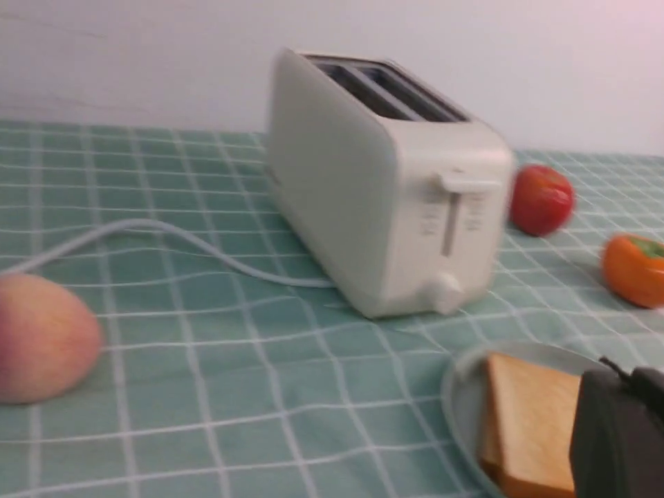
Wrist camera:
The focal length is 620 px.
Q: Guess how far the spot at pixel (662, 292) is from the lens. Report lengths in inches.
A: It's 23.7 in away.
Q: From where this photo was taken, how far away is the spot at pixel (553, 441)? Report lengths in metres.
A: Somewhere near 0.388 m.
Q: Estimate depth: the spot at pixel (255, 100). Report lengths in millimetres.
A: The spot at pixel (255, 100) sits about 806 mm away.
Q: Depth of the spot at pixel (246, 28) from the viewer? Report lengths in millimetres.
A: About 755 mm from the camera.
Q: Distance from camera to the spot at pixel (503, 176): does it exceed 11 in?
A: yes
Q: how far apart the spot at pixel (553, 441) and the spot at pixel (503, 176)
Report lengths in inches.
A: Just about 7.8 in.
